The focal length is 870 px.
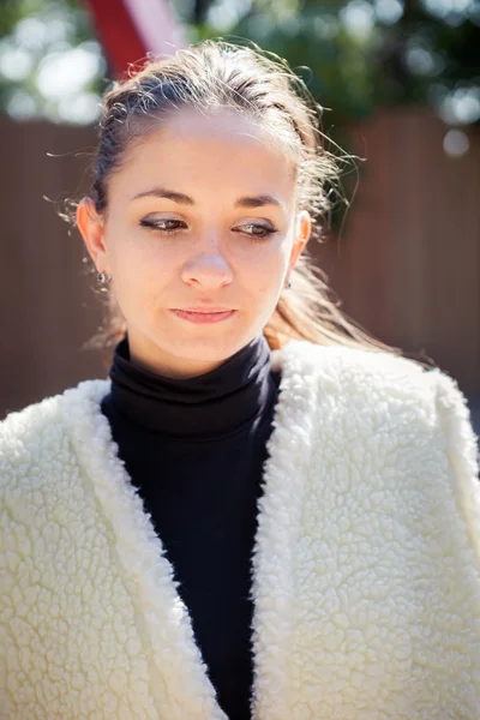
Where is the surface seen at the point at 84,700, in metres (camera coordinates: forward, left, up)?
(1.41, 0.25, -0.55)

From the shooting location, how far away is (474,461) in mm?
1582

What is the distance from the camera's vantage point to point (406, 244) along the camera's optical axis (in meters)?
6.61

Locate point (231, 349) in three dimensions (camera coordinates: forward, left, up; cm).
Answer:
(152, 2, 2)

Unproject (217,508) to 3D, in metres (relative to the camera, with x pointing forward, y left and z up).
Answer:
(1.55, 0.04, -0.26)

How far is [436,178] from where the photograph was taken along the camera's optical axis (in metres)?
6.72

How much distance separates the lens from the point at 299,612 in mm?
1454

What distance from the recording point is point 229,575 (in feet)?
4.93

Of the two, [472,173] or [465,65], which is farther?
[465,65]

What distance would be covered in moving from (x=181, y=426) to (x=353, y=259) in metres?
4.97

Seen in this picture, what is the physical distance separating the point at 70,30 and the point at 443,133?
9660mm

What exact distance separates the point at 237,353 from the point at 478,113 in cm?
617

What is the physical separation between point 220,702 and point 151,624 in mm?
171

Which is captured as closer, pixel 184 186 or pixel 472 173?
pixel 184 186

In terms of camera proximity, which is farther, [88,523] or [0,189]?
[0,189]

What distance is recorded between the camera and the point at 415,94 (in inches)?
426

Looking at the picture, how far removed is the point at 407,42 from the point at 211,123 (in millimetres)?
10621

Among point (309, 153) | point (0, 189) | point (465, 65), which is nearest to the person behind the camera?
point (309, 153)

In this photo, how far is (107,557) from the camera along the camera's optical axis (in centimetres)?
148

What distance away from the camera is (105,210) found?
162 centimetres

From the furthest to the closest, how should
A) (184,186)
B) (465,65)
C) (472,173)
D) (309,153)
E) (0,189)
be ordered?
(465,65) > (472,173) > (0,189) > (309,153) > (184,186)

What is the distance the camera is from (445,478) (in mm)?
1571

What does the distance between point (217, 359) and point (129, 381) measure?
196 millimetres
